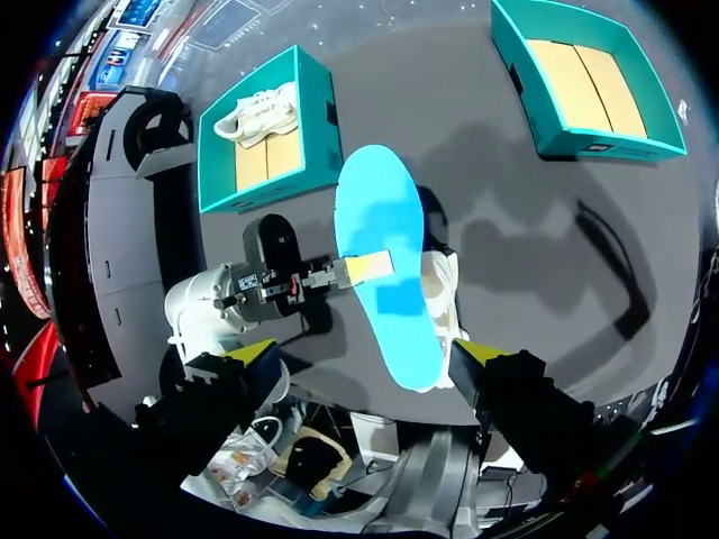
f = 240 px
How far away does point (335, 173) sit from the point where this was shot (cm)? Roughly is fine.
45

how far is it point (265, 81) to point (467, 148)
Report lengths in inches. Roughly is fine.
19

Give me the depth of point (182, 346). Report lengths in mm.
280

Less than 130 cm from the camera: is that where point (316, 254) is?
Yes.

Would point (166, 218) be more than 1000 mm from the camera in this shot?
Yes.

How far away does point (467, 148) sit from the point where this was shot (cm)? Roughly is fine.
38

